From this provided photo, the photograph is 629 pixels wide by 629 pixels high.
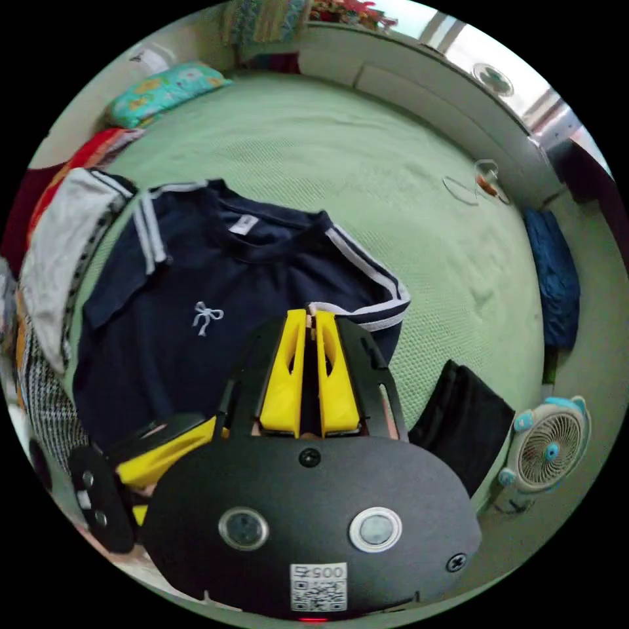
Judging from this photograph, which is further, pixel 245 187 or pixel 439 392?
pixel 245 187

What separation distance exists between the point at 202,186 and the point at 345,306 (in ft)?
0.900

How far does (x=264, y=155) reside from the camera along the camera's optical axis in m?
0.256

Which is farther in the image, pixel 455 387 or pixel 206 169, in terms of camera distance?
pixel 206 169

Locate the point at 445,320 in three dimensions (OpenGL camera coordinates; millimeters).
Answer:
(204, -3, -248)

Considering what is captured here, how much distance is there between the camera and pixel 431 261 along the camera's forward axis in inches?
10.53

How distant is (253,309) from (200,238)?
0.411ft

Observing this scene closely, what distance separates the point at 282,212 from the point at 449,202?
0.420 metres

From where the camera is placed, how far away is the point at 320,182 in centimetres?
26.1

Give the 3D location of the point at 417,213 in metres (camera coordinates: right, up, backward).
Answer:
(0.195, 0.203, -0.290)

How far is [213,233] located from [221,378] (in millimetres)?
182

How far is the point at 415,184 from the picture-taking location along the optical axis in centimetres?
32.0

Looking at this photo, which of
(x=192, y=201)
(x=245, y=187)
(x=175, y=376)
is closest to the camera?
(x=175, y=376)

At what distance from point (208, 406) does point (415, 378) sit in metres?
0.264

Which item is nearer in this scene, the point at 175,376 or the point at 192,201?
the point at 175,376

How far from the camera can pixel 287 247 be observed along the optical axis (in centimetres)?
21.3

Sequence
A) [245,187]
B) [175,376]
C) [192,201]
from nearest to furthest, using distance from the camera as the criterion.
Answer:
1. [175,376]
2. [192,201]
3. [245,187]

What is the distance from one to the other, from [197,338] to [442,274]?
1.246ft

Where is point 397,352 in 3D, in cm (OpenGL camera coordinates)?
(10.6, -4.5, -22.4)

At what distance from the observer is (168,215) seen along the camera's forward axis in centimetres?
19.9

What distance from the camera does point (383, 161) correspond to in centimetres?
32.0

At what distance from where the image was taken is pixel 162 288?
187 mm

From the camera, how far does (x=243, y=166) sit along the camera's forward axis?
24.3 cm
